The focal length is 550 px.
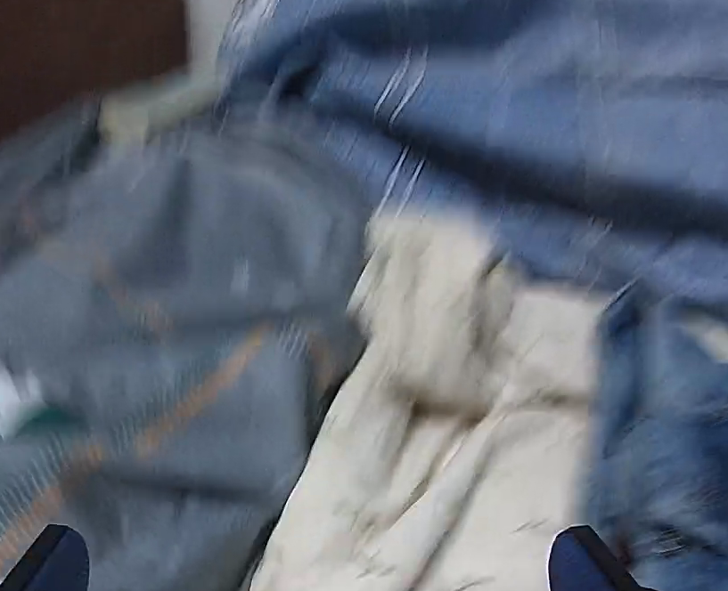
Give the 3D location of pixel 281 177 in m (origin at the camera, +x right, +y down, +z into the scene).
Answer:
(-0.062, -0.092, 0.412)

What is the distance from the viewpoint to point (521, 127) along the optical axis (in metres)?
0.378

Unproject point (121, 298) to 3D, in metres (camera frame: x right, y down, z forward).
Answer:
(-0.124, -0.001, 0.263)

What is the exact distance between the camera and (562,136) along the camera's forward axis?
0.370 metres

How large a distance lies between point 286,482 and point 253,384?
0.049 meters

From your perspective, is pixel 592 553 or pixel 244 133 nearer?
pixel 592 553

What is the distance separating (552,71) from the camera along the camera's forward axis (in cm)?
40.3

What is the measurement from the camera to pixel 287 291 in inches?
13.37

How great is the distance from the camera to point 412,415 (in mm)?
300

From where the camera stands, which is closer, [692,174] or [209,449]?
[209,449]

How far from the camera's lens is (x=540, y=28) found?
15.67 inches

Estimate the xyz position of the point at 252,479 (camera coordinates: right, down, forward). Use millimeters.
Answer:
(-51, 84, 237)

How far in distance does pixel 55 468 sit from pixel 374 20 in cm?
38.7

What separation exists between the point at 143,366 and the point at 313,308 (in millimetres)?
111

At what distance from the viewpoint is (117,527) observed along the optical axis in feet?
0.621

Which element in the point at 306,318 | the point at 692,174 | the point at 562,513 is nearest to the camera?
the point at 562,513

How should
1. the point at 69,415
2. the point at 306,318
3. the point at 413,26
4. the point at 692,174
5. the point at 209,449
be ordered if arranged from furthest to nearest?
the point at 413,26
the point at 692,174
the point at 306,318
the point at 209,449
the point at 69,415

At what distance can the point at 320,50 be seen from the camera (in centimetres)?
41.7

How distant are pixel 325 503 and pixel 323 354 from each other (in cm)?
7.7

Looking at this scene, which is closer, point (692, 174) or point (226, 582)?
point (226, 582)

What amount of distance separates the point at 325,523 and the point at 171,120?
1.162ft

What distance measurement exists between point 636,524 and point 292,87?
1.338ft

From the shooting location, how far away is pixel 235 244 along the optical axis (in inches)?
13.81
